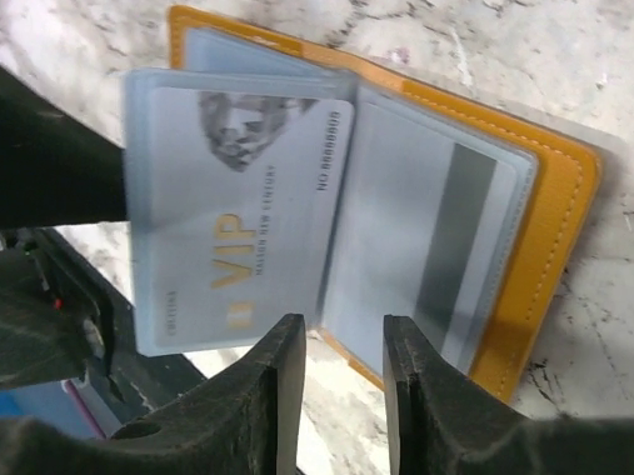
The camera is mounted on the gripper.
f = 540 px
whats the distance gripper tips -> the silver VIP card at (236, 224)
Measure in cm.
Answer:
4.5 cm.
